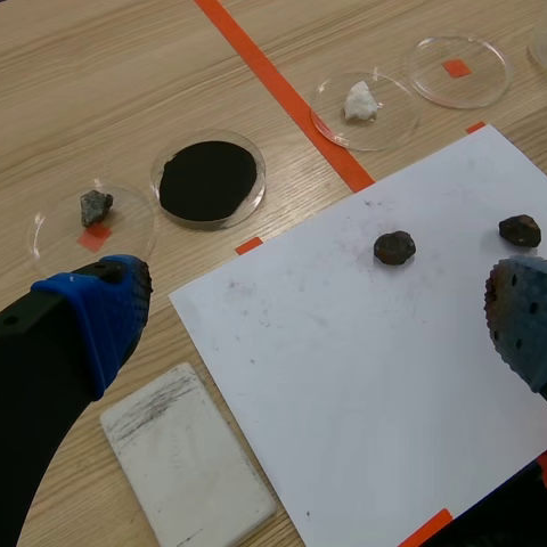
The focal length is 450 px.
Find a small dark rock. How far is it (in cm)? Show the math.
Position in the image: (394, 247)
Opposite edges: (374, 248), (415, 248)
Span in pixels = 415 - 374 = 41 px
Physical span: about 2.9 cm
Depth = focal length * physical span / span in pixels = 450 * 2.9 / 41 = 31.8 cm
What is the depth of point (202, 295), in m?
0.315
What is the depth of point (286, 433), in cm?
27.4
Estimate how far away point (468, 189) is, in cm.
35.1
